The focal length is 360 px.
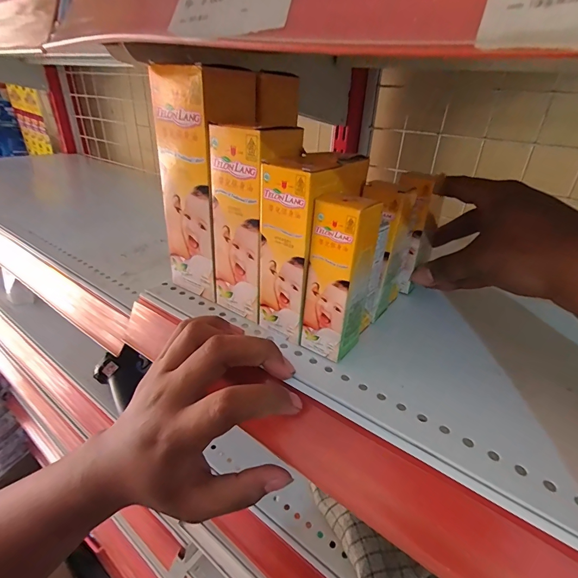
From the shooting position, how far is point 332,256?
21.6 cm

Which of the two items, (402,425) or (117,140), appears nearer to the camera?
(402,425)

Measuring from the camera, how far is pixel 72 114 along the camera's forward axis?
945 mm

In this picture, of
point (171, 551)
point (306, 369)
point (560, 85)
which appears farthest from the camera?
point (171, 551)

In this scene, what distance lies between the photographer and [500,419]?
0.681ft

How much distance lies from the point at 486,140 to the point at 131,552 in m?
1.363

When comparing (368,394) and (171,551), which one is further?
(171,551)

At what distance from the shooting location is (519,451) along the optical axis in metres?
0.189

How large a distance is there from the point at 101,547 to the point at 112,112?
4.026ft

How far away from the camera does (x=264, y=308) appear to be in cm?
26.6

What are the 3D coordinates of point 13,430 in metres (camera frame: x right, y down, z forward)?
(-0.897, 0.461, 1.159)

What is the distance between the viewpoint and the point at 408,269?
0.322 meters

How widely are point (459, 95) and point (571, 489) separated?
1.362ft

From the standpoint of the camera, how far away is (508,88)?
0.390 metres

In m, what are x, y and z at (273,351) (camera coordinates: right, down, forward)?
(-0.010, 0.040, 0.224)

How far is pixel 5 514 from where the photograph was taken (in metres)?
0.284

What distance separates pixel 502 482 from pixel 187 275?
257mm

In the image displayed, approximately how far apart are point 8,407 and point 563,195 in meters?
1.482

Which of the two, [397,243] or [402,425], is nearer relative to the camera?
[402,425]

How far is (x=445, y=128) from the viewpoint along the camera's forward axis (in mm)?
444

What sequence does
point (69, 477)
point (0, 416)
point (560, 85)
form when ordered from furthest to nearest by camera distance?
point (0, 416), point (560, 85), point (69, 477)

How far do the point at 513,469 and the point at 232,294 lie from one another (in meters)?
0.209

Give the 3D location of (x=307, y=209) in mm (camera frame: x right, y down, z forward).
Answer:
(11, -47, 211)
